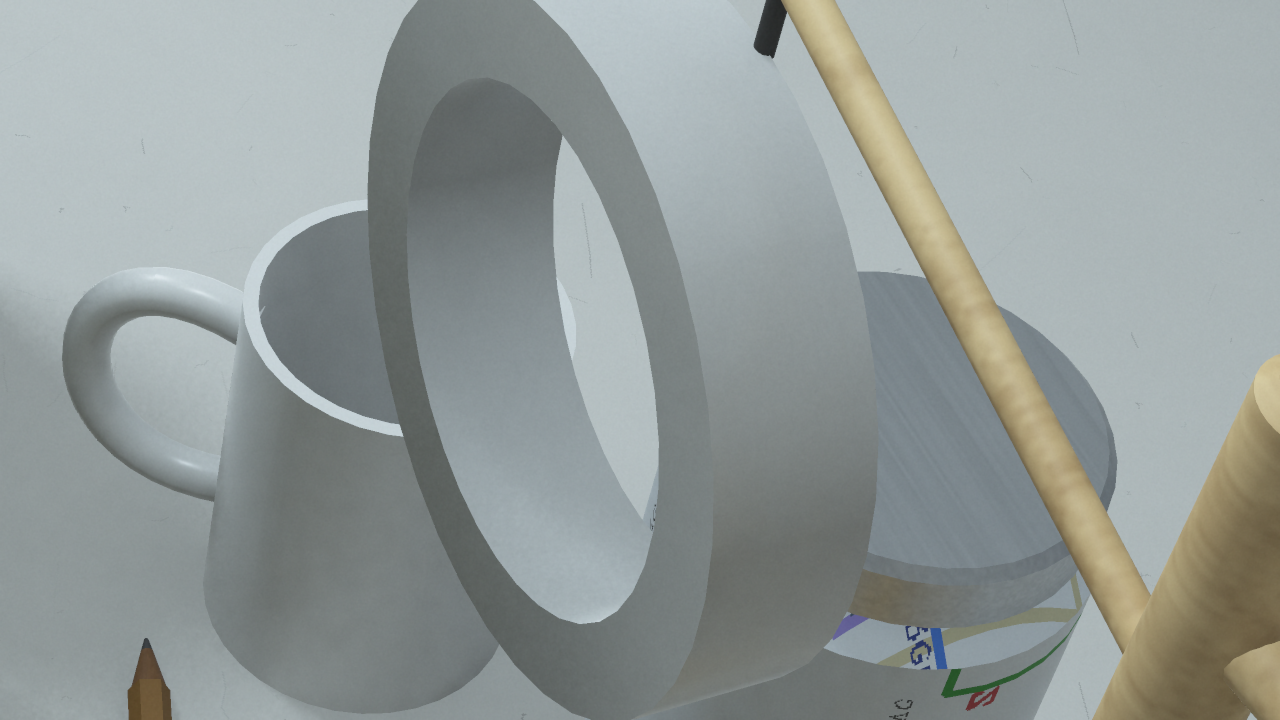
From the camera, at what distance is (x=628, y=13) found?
0.401m

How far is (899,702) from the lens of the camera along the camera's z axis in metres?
0.525

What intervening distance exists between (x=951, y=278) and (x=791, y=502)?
4.0 centimetres

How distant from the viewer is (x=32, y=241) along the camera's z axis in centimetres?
72.2

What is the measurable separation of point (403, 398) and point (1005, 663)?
0.395ft

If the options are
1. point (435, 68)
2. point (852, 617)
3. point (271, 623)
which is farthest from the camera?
point (271, 623)

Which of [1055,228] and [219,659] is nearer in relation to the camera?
[219,659]

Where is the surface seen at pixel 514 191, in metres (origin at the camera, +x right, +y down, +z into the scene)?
(-0.018, -0.025, 0.461)

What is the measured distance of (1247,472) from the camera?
31.6cm

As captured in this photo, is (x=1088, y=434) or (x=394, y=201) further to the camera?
(x=1088, y=434)

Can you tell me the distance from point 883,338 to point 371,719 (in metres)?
0.161

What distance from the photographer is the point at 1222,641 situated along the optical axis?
330 mm

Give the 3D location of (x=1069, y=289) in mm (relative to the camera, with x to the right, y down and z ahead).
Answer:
(107, -18, 779)

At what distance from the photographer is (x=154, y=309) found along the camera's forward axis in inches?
24.37

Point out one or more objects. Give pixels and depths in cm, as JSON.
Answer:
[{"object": "mug", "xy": [299, 473], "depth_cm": 60.1}]

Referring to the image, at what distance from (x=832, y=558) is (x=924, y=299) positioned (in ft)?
0.518

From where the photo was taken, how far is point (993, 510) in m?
0.519

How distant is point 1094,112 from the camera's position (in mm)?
830
